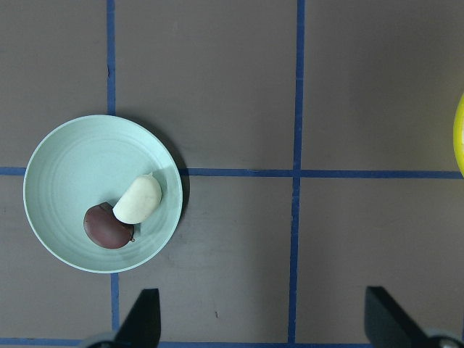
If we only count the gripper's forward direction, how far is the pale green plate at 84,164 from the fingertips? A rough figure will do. The pale green plate at 84,164 is 0.29 m ahead.
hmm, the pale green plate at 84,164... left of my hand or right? For the pale green plate at 84,164, it's left.
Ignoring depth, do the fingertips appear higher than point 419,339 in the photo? Yes.
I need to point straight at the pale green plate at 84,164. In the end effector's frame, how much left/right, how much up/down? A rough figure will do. Move the gripper 0.21 m left and 0.04 m up.
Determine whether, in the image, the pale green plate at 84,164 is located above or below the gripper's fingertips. The pale green plate at 84,164 appears above the gripper's fingertips in the image.
